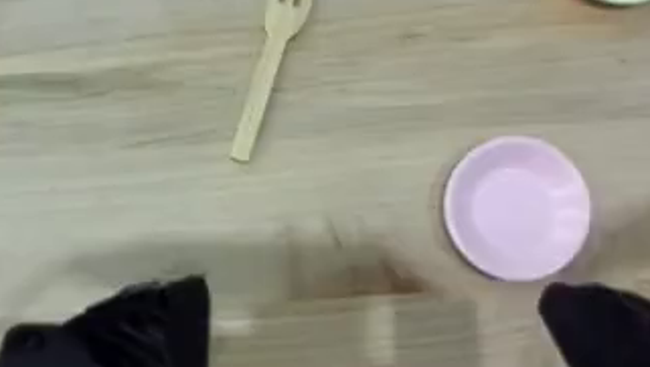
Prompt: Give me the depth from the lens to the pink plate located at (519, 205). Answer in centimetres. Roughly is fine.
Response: 43 centimetres

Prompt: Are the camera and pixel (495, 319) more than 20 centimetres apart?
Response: yes

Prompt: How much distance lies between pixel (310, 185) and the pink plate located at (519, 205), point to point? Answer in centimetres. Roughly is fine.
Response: 11 centimetres

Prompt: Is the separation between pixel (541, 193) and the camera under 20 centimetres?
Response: no

